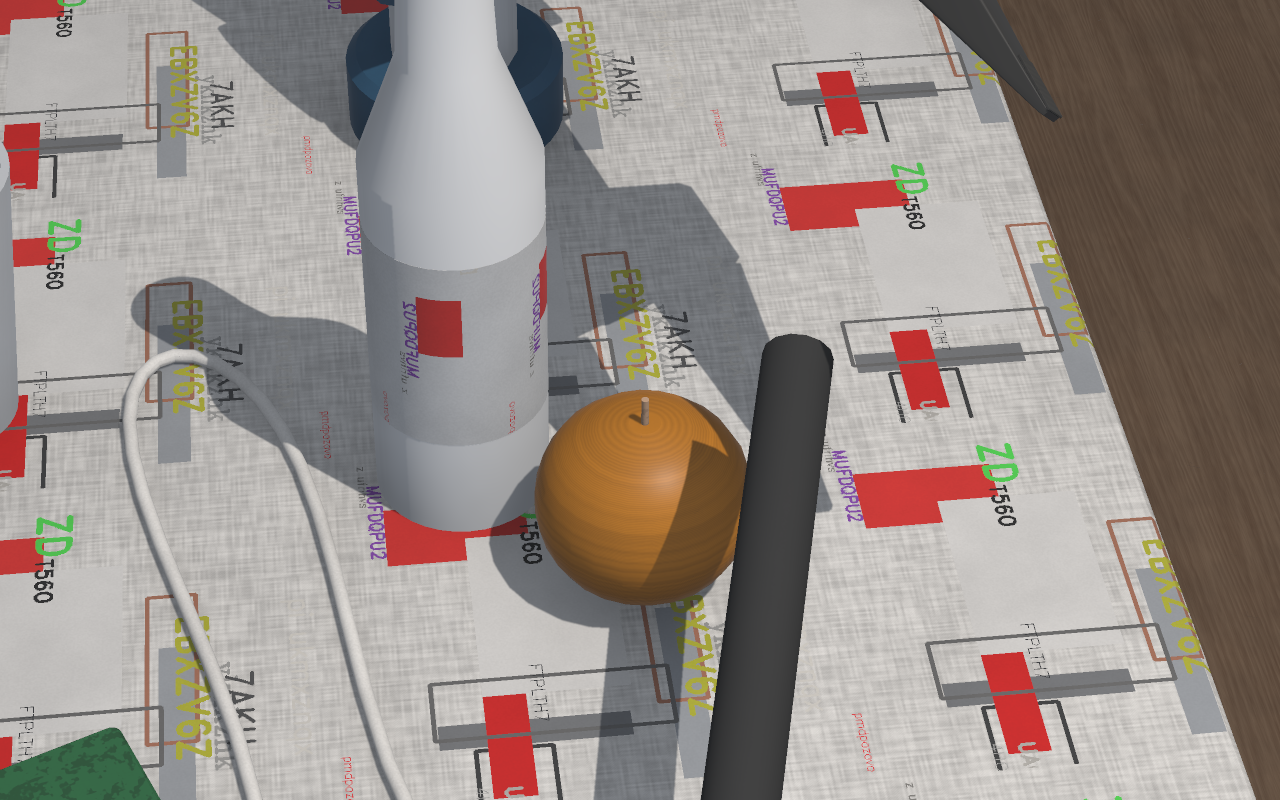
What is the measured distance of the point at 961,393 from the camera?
1.07 m

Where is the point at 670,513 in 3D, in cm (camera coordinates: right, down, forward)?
(1.0, 3.6, 94.7)

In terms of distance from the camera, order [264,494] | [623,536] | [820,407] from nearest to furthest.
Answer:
[820,407] → [623,536] → [264,494]

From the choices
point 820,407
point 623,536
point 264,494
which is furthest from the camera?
point 264,494

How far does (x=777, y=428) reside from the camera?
34.66 inches

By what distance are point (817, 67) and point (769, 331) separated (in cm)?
16.8

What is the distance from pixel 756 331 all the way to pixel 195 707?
263mm

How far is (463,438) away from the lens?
0.99 m

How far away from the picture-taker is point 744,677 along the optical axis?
0.83 meters

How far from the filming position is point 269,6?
1248 mm

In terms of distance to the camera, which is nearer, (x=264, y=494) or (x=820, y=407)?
(x=820, y=407)

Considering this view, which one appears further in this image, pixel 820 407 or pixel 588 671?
pixel 588 671

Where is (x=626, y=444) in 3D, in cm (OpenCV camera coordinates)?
(-0.4, 1.4, 95.3)

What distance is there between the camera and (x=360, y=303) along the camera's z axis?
1.10m

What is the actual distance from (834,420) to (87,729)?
0.29 metres

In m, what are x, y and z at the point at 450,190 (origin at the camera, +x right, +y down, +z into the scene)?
(-0.058, -0.065, 0.921)

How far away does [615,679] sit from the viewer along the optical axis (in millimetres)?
966

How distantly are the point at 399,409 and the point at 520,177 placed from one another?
0.10m

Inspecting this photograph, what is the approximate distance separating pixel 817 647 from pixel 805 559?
0.408 ft

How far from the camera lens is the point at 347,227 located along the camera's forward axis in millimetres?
1139

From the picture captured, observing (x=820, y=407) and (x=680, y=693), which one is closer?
(x=820, y=407)

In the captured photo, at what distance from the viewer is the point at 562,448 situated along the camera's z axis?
0.96 m

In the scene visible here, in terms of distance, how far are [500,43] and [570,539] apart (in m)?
0.27
